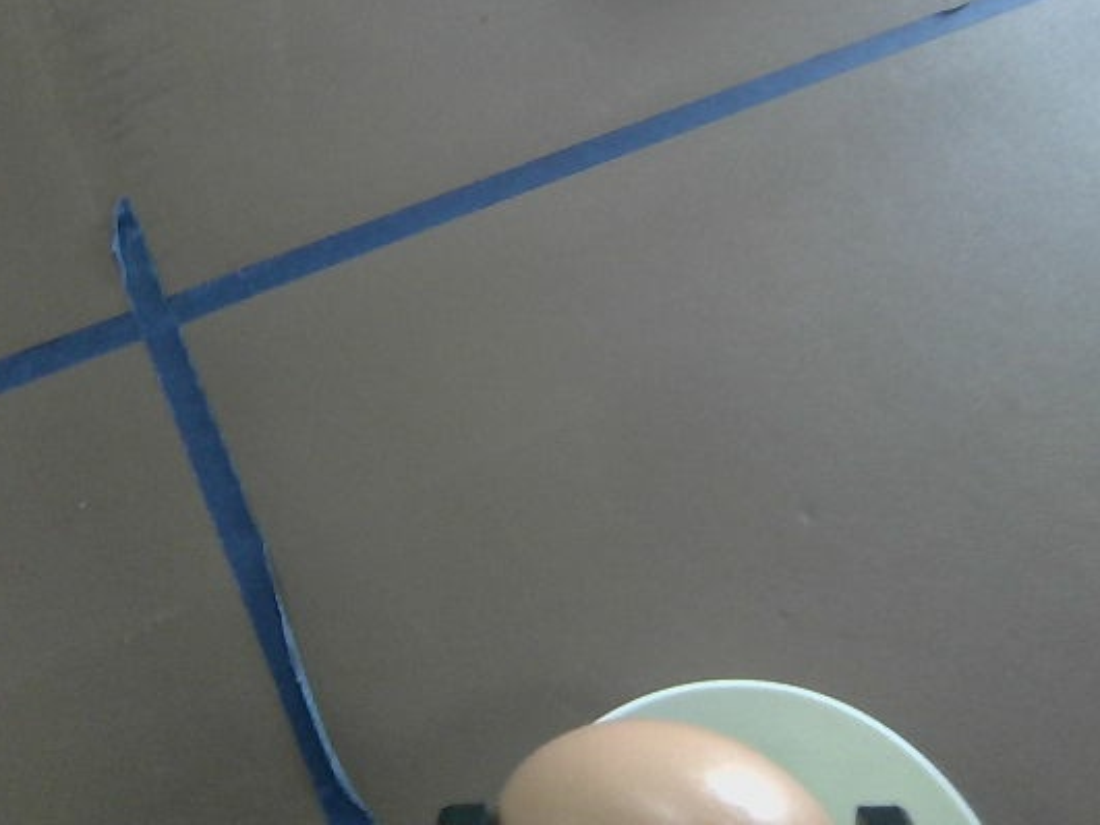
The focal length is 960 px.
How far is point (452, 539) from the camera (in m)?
0.26
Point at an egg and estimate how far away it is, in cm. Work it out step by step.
Pixel: (612, 772)
Endpoints: (514, 772), (786, 772)
Span in the image = 786 - 514 = 272 px
Actual span ≈ 5.0 cm
Distance = focal length * actual span / span in the image = 960 * 5.0 / 272 = 17.6 cm
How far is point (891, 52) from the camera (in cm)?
35.8
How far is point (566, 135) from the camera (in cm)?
32.2
